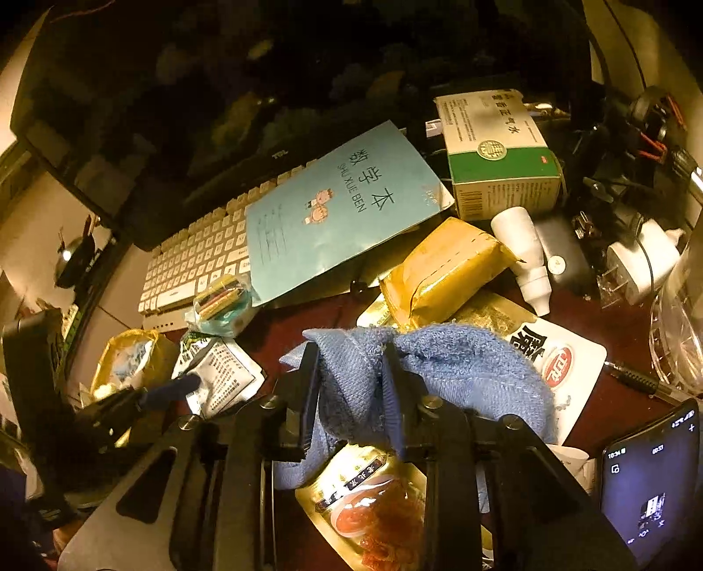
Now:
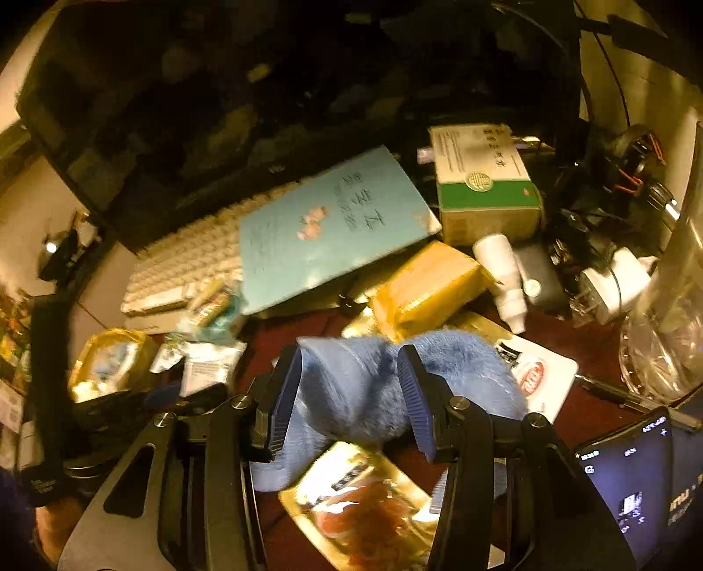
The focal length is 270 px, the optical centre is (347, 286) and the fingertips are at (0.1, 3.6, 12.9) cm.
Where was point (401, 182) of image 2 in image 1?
[410, 157]
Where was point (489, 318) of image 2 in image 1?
[512, 300]
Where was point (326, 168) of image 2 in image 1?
[332, 148]
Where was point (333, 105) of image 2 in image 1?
[334, 85]
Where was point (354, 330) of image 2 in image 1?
[368, 317]
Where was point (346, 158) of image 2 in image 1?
[351, 137]
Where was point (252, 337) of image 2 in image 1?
[265, 328]
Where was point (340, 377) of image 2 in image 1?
[345, 373]
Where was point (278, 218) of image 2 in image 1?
[283, 204]
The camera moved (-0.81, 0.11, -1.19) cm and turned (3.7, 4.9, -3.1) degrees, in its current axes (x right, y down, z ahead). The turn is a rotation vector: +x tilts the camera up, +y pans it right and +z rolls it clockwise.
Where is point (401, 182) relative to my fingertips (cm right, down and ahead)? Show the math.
Match in image 1: (410, 157)
Lens distortion: too large to triangulate
Estimated depth ≈ 21.2 cm
Right of the camera ≈ 4.5 cm
Down from the camera ≈ -8.8 cm
Offset = (right, down, depth) − fingertips = (4.5, -8.8, 21.2) − (0.1, 3.6, 12.9) = (4.4, -12.4, 8.3) cm
Is that point where the fingertips would close? no
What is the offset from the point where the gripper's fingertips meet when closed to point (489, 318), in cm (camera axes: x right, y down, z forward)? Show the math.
Match in image 1: (512, 300)
Lens distortion: too large to triangulate
Estimated depth ≈ 15.6 cm
Right of the camera ≈ 9.2 cm
Down from the camera ≈ 2.1 cm
Offset = (right, down, depth) − fingertips = (9.2, 2.1, 15.6) − (0.1, 3.6, 12.9) = (9.1, -1.5, 2.7) cm
Is that point where the fingertips would close? no
